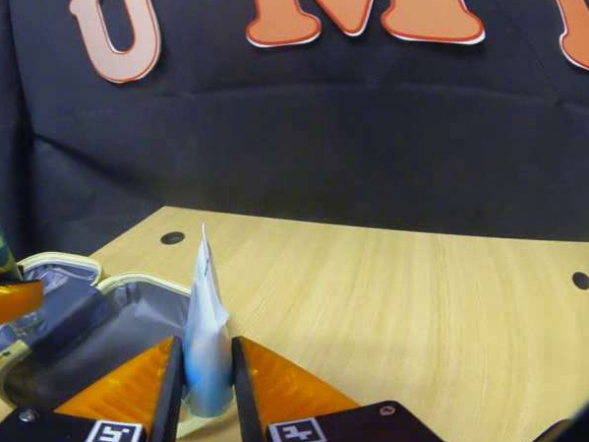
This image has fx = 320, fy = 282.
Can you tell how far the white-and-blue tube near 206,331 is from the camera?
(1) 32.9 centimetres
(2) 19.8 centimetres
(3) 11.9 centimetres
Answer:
3
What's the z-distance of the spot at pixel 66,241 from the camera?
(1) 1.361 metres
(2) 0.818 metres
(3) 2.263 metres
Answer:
2
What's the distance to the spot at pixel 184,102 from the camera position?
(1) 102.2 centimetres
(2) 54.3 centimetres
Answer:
2
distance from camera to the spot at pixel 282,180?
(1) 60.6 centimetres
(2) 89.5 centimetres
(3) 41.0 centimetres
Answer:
1
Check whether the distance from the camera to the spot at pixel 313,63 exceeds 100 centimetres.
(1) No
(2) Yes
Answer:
1
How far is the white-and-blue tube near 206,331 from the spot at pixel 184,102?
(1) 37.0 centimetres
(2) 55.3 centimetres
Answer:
2
